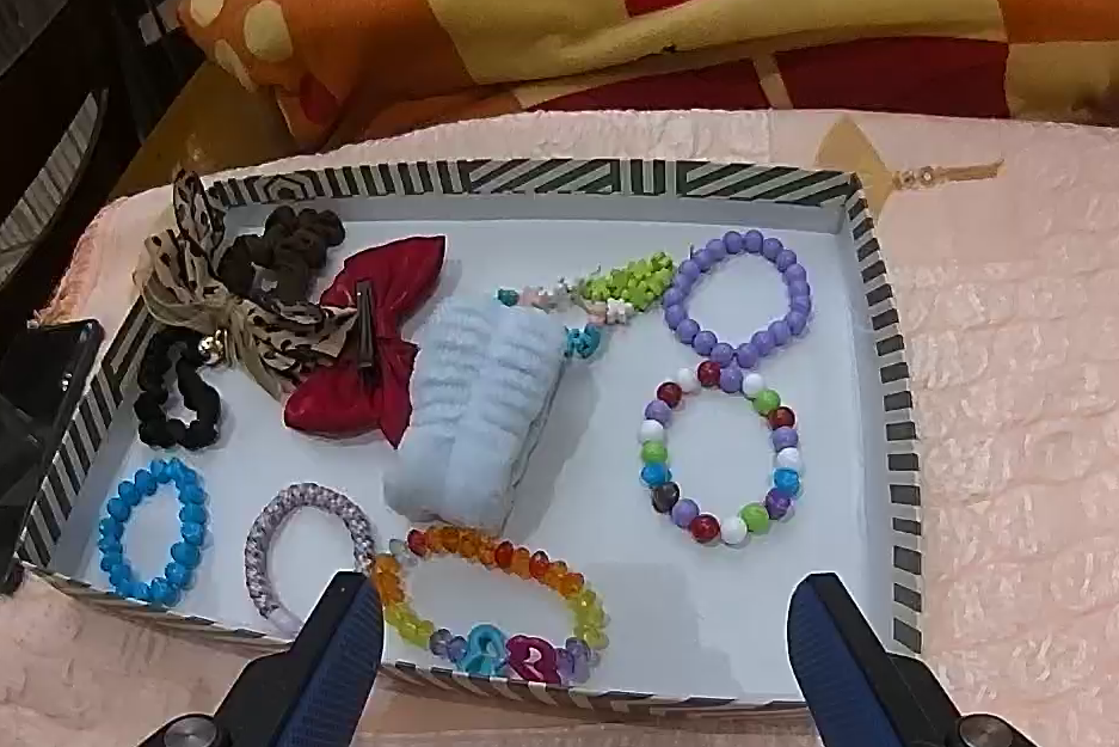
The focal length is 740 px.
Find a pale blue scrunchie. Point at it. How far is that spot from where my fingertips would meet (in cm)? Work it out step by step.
Where the fingertips would meet: pixel (581, 599), depth: about 12.9 cm
Pale blue scrunchie: pixel (478, 415), depth: about 24.1 cm
Ahead = object depth - fingertip depth = 24.1 - 12.9 = 11.2 cm
Right of the fingertips: about -3.3 cm
Down from the fingertips: about -3.0 cm
Straight-line distance = sqrt(ahead^2 + right^2 + down^2) = sqrt(11.2^2 + (-3.3)^2 + (-3.0)^2) = 12.1 cm
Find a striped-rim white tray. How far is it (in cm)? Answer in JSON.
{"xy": [890, 411], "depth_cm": 24.0}
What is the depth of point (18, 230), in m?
0.435
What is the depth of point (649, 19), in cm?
33.8
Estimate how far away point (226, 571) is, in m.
0.256
